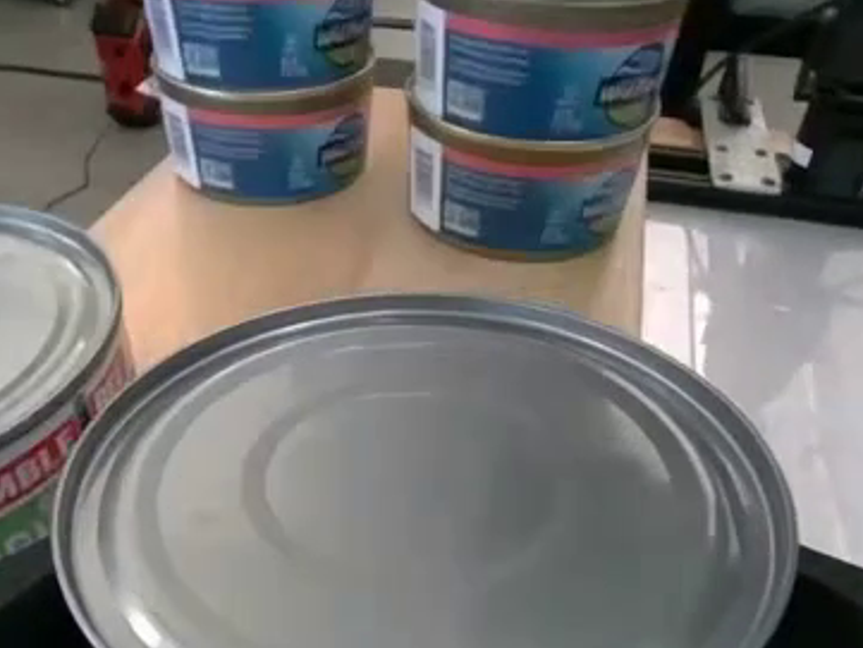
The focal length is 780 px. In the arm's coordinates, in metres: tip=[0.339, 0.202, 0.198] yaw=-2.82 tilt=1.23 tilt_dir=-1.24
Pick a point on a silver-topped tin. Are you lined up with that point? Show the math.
Silver-topped tin: at (431, 555)
Where the gripper would land, going straight down: (413, 554)
Offset right in the image ≈ 0.000 m
Offset up in the image ≈ -0.017 m
Image right, in the arm's axes = (cos(yaw), sin(yaw)) = (cos(-2.82), sin(-2.82)) = (-0.949, -0.316)
Image up, in the arm's axes = (-sin(yaw), cos(yaw)) = (0.316, -0.949)
Move = offset right × image right + offset up × image up = 0.000 × (-0.949, -0.316) + (-0.017) × (0.316, -0.949) = (-0.005, 0.016) m
Target = tip + move = (0.339, 0.202) + (-0.005, 0.016) = (0.334, 0.218) m
Length of the move = √((-0.005)² + 0.016²) = 0.017 m
Lined up (within 0.02 m)? 0.017 < 0.02, so yes
